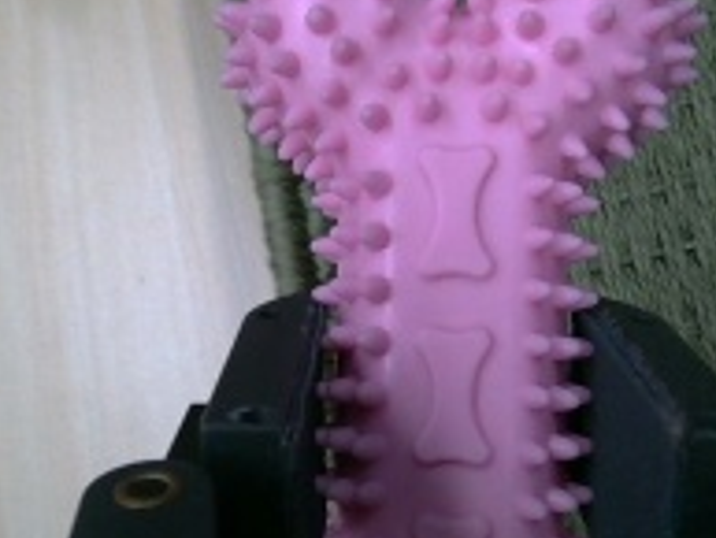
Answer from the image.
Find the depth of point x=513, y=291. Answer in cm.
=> 7.8 cm
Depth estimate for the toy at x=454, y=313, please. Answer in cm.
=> 7.8 cm
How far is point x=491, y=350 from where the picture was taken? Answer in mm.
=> 77 mm
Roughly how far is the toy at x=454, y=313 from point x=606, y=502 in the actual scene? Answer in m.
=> 0.023 m
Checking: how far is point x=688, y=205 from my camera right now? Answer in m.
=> 0.261 m
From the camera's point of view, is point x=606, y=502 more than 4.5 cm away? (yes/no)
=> yes
